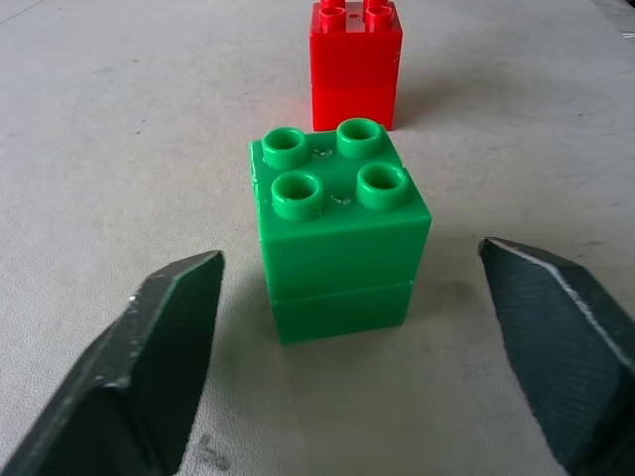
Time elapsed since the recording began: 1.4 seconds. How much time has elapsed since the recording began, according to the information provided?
The elapsed time is 1.4 seconds.
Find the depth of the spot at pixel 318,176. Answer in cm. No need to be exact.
9 cm
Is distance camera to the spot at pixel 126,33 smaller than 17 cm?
no
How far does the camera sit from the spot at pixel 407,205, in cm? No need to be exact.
8 cm
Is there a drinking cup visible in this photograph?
No, there is no drinking cup visible in the photograph.
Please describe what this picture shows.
The picture shows a green studded toy block between two dark gripper fingers on a grey surface, with a red studded toy block behind it.
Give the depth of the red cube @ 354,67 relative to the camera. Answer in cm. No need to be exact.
14 cm
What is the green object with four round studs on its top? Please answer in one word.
Block
